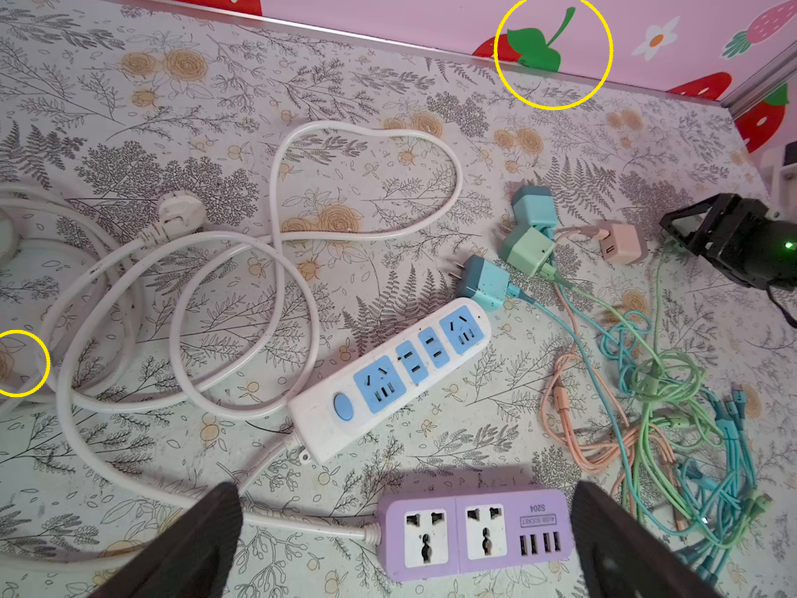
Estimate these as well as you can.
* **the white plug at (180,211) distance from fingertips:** 28.6 cm
